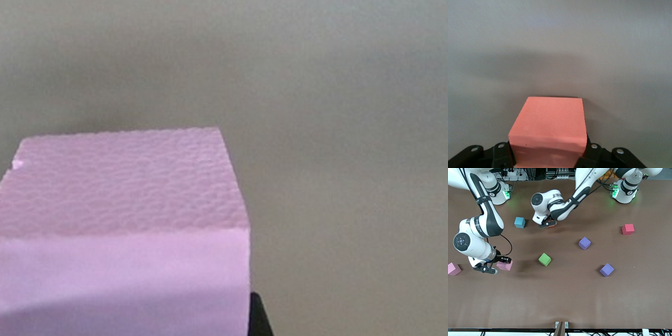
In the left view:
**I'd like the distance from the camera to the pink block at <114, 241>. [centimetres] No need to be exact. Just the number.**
11

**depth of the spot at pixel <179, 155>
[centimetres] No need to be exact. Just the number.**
15

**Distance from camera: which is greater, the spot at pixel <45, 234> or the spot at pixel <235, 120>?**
spot at pixel <235, 120>

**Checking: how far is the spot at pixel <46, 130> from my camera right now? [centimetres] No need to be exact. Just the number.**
32

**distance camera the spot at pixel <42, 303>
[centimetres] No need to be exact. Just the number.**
12

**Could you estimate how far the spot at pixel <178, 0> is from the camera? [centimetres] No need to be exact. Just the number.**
30

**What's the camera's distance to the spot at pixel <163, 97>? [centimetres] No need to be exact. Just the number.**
32

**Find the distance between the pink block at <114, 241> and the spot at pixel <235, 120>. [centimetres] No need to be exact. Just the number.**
22

